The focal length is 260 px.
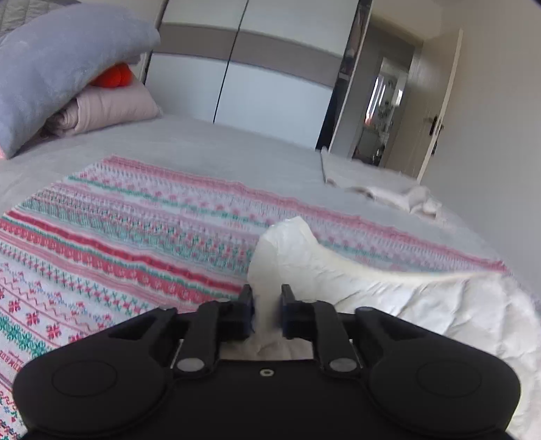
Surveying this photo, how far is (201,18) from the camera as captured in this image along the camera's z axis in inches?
63.23

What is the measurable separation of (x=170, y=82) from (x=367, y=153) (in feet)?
11.086

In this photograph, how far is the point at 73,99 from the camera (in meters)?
0.547

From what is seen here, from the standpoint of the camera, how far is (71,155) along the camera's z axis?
0.457 metres

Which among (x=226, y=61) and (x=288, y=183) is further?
(x=226, y=61)

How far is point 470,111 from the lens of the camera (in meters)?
1.387

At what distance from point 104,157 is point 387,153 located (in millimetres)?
2717

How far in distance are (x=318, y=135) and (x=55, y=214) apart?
198.1 cm

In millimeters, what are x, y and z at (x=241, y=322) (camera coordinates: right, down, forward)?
(-11, 41, 97)

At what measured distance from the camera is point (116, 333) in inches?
2.78

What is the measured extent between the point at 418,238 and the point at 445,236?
0.195 metres

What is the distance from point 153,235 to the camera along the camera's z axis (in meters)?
0.298

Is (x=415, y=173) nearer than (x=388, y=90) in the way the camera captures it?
Yes

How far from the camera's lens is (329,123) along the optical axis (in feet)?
6.467

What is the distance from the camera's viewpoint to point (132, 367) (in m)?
0.051

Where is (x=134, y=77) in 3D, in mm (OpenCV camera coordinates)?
(-608, -649, 925)

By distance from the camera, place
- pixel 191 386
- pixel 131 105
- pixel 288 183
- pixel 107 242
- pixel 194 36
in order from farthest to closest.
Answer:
pixel 194 36, pixel 131 105, pixel 288 183, pixel 107 242, pixel 191 386

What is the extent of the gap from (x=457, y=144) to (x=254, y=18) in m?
1.863

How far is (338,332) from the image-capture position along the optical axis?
0.078 m

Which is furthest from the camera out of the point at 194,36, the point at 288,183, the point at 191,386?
the point at 194,36

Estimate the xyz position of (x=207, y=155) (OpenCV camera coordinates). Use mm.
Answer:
(-176, -183, 701)

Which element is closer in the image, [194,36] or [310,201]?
[310,201]

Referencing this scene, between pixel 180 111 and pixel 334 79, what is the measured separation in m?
1.283
